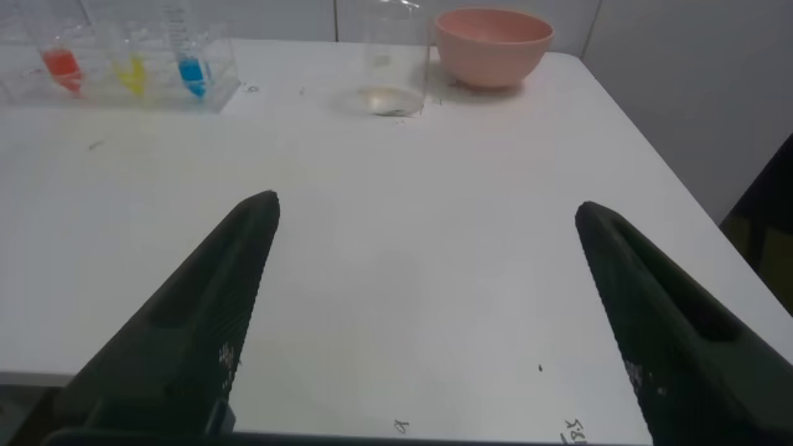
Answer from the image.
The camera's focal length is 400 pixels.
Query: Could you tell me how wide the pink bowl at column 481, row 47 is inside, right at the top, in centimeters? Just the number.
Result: 14.3
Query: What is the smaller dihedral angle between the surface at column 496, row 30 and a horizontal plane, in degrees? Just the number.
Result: 67
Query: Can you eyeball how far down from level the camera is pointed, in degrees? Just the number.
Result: 42
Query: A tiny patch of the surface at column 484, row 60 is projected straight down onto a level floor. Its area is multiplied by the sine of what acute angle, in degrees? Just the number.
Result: 18
